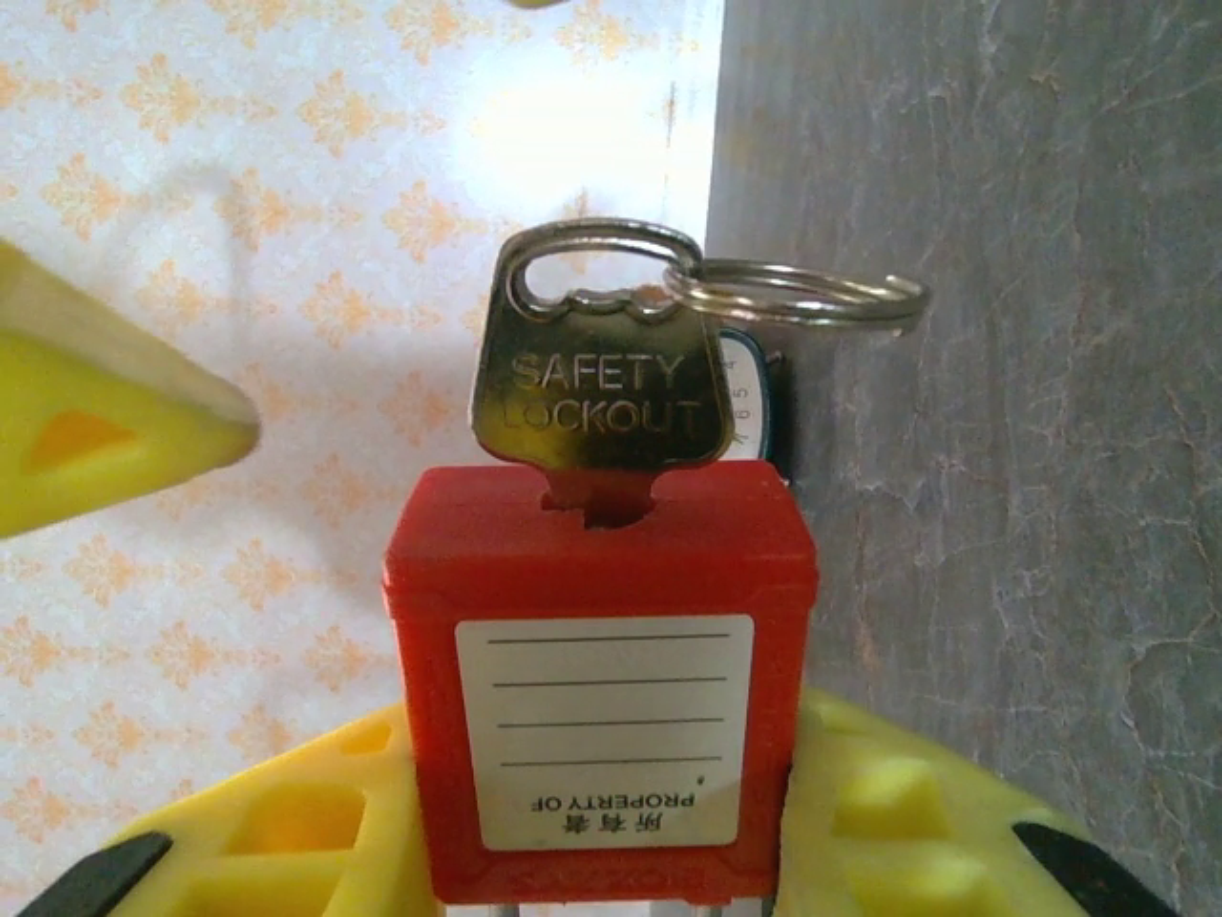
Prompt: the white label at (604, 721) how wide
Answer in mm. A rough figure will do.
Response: 26 mm

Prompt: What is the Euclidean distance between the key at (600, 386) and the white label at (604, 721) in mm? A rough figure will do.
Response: 31 mm

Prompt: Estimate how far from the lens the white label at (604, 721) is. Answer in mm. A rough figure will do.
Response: 70 mm

